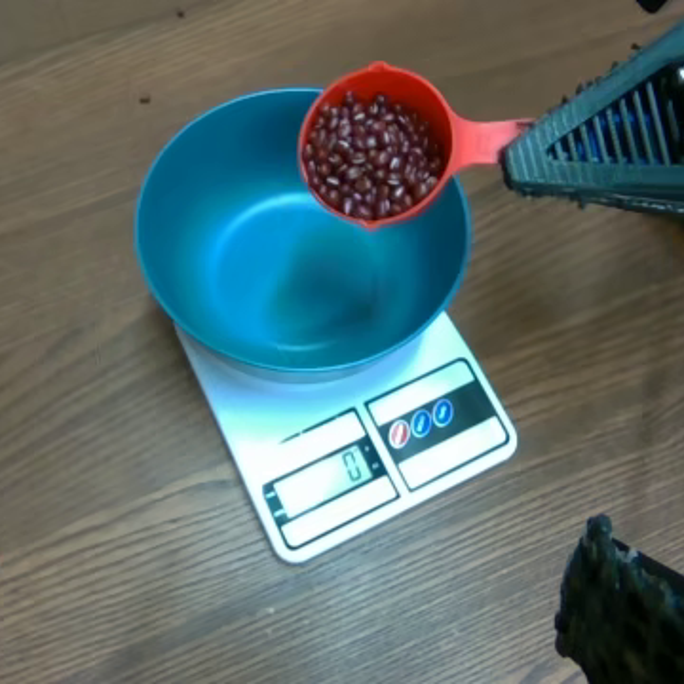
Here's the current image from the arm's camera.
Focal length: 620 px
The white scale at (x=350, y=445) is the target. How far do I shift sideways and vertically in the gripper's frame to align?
40mm to the right, then 131mm down
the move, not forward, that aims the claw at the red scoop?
76mm to the right, then 37mm up
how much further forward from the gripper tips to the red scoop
180mm
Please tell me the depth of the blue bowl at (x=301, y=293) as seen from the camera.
369mm
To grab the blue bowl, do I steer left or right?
Right
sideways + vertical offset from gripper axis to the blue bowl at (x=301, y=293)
13mm to the right, then 63mm down
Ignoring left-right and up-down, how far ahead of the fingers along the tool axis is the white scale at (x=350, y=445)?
214mm
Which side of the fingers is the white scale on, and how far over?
40mm to the right
